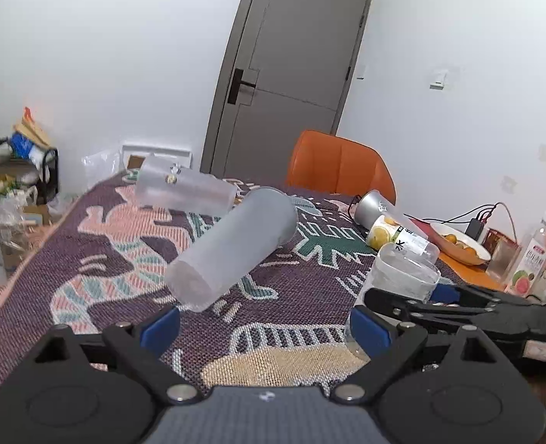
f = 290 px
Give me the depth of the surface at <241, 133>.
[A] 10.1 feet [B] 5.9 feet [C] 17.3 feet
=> B
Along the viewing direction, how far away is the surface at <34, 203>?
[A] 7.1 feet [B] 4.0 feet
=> B
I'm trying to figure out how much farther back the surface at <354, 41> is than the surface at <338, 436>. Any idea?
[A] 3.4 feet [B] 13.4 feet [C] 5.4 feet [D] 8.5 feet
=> C
